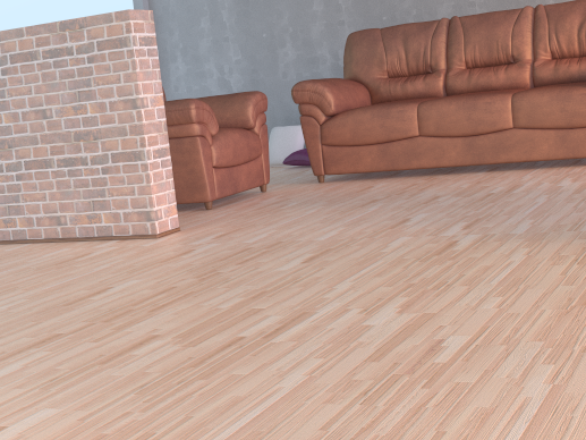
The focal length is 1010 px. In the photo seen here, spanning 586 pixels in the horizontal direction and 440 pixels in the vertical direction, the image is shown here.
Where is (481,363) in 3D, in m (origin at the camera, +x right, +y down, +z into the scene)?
(0.40, 0.30, 2.17)

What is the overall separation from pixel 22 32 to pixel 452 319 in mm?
3033

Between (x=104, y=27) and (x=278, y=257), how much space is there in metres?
1.55

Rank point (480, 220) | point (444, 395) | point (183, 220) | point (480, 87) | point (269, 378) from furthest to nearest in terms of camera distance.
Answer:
point (480, 87) > point (183, 220) > point (480, 220) > point (269, 378) > point (444, 395)

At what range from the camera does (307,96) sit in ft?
20.6

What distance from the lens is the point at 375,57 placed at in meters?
6.81

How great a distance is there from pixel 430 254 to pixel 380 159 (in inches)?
107

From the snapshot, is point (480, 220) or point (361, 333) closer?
point (361, 333)

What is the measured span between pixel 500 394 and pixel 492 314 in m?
0.64

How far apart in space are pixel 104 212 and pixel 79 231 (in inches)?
7.3

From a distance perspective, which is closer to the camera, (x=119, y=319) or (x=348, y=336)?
(x=348, y=336)

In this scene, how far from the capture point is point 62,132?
4.79 metres

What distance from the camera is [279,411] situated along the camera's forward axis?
1990 millimetres

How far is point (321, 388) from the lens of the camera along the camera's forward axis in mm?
2107

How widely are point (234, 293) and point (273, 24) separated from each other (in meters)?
5.34

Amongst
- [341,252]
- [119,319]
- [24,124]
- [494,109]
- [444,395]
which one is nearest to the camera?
[444,395]

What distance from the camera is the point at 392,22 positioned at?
25.6ft

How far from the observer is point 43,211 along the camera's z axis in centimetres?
491

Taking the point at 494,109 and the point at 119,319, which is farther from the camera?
the point at 494,109

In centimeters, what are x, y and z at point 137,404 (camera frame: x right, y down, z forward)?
(-33, 39, 213)

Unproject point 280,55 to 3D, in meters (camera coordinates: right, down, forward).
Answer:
(-0.10, -1.36, 8.23)

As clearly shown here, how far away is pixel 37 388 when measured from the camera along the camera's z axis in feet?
7.65

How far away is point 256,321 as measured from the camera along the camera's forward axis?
9.09 feet
